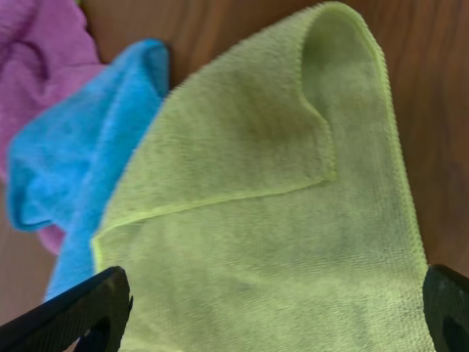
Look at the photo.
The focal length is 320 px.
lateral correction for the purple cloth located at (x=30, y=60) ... Left by 8.7 inches
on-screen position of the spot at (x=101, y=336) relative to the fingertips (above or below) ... Below
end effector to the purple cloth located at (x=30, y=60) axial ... 9.1 inches
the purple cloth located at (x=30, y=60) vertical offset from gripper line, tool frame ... Up by 1.9 inches
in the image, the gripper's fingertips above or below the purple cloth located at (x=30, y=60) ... Below
